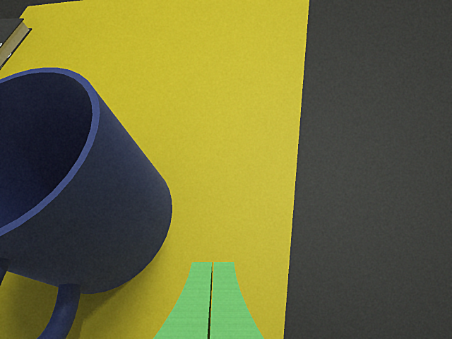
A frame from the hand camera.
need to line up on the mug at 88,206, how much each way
left by 1.8 inches / up by 0.5 inches
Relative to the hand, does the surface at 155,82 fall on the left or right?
left
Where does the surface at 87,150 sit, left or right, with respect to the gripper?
left
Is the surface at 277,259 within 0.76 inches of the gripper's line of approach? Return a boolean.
false
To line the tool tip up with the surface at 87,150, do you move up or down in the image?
up
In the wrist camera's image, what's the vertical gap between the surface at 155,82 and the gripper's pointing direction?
up by 0.8 inches
